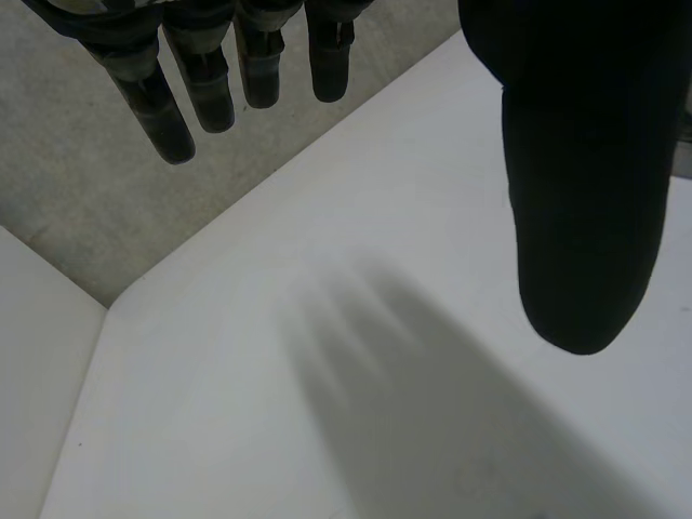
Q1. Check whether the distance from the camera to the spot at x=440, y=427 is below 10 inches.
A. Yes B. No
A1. A.

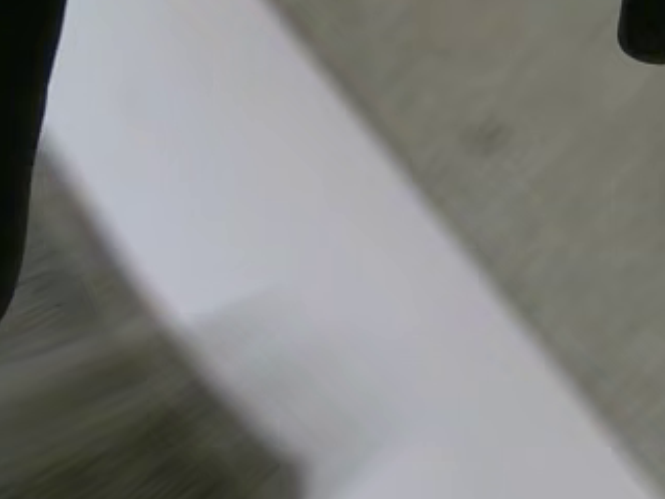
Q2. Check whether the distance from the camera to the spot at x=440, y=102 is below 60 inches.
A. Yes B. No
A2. A.

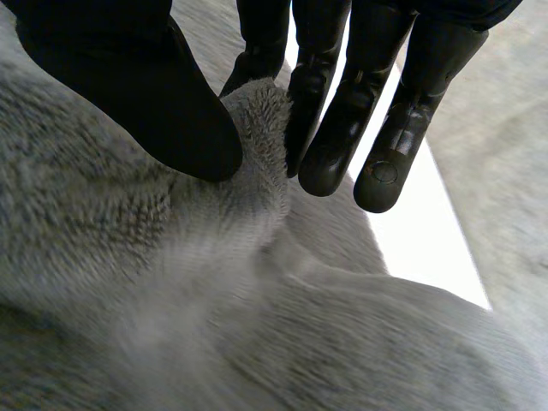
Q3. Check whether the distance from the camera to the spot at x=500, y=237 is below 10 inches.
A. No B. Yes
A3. A.

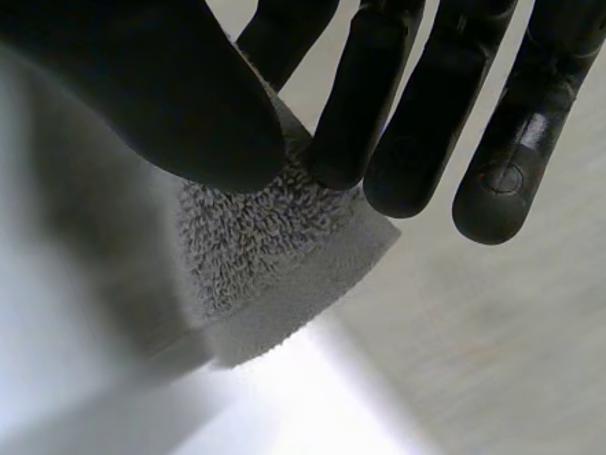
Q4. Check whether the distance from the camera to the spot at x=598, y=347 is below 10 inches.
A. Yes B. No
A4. B.

